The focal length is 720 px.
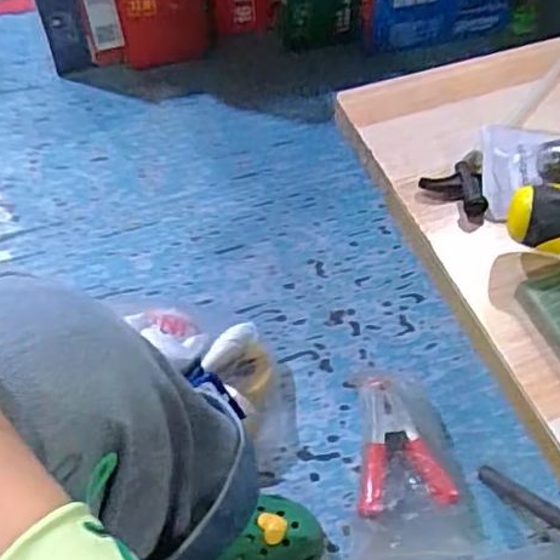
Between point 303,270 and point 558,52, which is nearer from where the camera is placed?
point 558,52

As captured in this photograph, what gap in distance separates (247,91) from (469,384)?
2.247 feet

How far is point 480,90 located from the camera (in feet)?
1.44

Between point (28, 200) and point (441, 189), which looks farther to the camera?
point (28, 200)

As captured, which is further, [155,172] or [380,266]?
[155,172]

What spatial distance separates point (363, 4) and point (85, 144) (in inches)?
19.22

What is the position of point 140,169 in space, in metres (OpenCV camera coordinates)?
(-0.201, -0.158, 1.092)

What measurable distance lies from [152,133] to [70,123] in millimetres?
128

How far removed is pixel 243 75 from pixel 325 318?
1.783 feet

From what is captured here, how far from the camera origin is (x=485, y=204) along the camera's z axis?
0.37 m

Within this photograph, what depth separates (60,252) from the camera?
102.6 centimetres

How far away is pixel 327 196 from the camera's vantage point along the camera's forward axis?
105.4 centimetres

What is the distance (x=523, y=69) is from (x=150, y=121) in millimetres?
789

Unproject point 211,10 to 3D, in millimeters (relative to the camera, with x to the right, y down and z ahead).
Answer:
(-102, -414, 1179)

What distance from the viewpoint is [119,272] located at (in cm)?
99.1

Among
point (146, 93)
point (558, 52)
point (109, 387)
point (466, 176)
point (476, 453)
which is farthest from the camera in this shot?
point (146, 93)

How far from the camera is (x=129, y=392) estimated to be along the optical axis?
0.36 meters

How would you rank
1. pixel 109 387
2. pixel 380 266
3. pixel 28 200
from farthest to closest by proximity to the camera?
pixel 28 200, pixel 380 266, pixel 109 387

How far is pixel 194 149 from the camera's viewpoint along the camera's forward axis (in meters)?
1.11

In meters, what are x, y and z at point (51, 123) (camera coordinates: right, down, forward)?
(-0.342, -0.233, 1.156)

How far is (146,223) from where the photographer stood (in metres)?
1.03

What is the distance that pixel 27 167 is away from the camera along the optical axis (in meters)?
1.10

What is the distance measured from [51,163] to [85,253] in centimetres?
17.4
